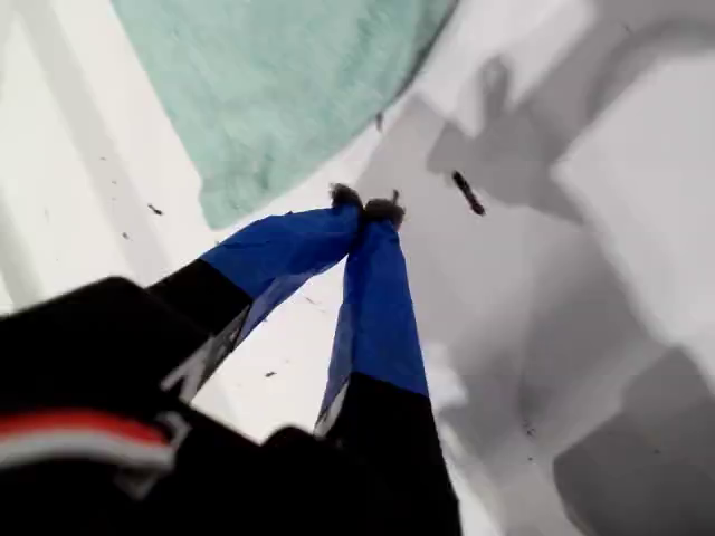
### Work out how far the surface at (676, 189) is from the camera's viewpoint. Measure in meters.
0.142

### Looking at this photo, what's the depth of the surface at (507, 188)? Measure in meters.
0.168

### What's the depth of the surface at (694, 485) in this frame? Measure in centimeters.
15.5

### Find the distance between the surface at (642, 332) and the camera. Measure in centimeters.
15.4

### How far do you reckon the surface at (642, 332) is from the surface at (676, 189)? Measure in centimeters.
4.0

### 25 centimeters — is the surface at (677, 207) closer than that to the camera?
yes

